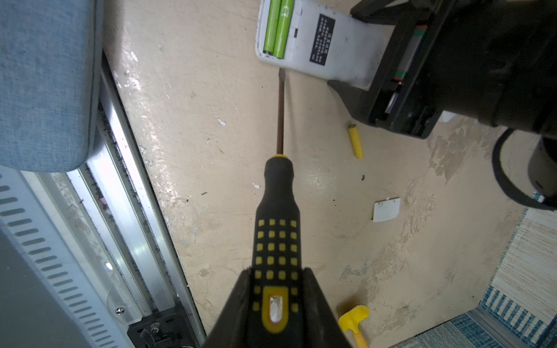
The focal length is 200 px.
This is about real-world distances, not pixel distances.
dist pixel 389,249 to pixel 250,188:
29.3 cm
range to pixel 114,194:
20.2 cm
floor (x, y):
241,180
